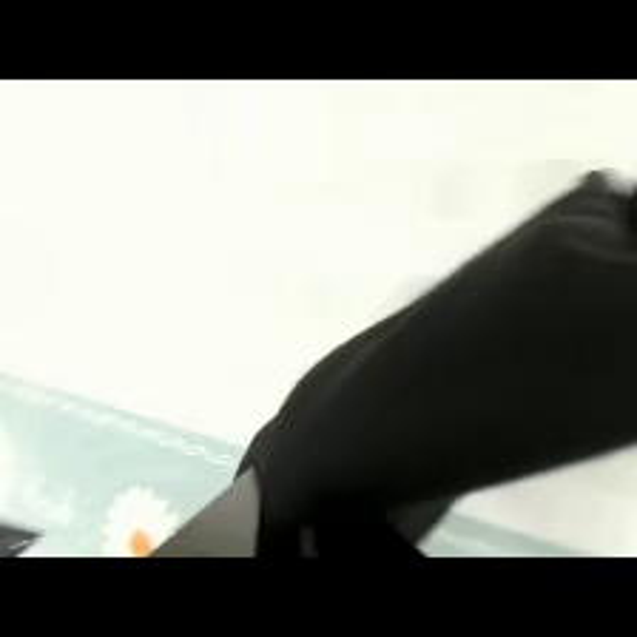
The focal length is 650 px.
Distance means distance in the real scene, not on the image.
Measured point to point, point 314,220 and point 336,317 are 7.9 cm apart.
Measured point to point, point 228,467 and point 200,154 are 28.3 cm apart.
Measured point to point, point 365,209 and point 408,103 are 7.7 cm apart.
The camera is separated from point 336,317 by 50.6 cm.
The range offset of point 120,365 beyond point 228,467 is 9.1 cm.
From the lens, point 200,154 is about 58.5 cm away.
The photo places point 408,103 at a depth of 45.2 cm.
